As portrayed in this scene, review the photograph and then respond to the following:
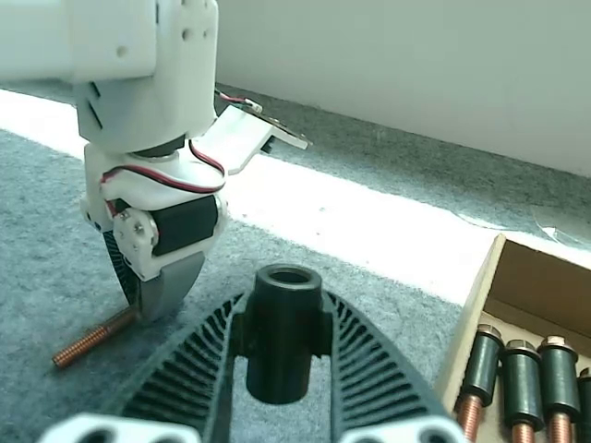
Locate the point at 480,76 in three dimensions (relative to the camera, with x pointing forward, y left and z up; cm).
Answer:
(40.4, -16.8, 14.1)

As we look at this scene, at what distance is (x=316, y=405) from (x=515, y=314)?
0.15m

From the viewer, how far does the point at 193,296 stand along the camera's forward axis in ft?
0.86

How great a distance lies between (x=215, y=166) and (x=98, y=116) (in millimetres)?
52

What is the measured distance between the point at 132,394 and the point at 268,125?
0.16 m

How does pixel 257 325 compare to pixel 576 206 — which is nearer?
pixel 257 325

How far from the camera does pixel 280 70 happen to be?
1.588ft

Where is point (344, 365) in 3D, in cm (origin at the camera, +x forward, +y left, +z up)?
(9.4, -0.9, -3.2)

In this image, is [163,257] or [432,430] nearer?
[432,430]

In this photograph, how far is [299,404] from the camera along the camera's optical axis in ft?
0.70

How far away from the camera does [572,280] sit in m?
0.24

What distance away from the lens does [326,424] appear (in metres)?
0.21

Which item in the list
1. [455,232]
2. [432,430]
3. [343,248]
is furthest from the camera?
[455,232]

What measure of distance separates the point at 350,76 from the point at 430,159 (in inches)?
5.05

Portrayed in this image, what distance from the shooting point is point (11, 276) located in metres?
0.26

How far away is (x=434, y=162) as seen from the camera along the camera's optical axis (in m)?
0.41

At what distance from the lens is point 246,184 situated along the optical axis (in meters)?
0.36

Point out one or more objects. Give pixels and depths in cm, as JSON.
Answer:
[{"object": "black sleeve", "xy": [282, 341], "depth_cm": 11.6}]
